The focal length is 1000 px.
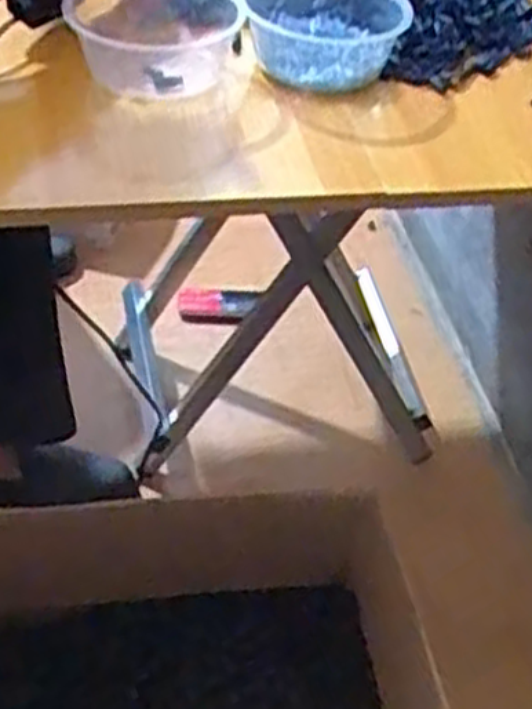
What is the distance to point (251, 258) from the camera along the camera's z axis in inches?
53.76

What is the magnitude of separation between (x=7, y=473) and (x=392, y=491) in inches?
18.55

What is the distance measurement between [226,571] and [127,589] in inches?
4.02

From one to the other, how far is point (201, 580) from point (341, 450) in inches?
13.77

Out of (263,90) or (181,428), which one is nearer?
(263,90)

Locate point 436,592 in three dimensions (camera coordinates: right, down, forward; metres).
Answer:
(0.208, 0.290, 1.192)

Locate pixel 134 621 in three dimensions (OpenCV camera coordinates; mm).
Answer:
(-134, 270, 993)

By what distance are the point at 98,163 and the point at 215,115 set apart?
110mm

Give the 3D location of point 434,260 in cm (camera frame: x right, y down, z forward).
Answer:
(25.2, -13.9, 150.5)

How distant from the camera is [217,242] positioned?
1331 millimetres

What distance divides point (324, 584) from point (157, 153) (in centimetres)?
44.6

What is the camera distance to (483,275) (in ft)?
4.46

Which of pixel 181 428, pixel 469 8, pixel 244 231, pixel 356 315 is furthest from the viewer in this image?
pixel 356 315

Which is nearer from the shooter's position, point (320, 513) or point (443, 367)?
point (320, 513)

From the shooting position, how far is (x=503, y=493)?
48.39 inches

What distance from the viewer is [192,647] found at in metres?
0.97

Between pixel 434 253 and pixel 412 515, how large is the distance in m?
0.45

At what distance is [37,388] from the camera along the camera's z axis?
1077mm

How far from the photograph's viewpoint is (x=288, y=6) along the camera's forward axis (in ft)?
3.12

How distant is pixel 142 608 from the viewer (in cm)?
99.9

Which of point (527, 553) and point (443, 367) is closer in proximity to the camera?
point (527, 553)

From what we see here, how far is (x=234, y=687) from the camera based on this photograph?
948 millimetres

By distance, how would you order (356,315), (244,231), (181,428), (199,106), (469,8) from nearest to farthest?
(199,106) < (469,8) < (181,428) < (244,231) < (356,315)
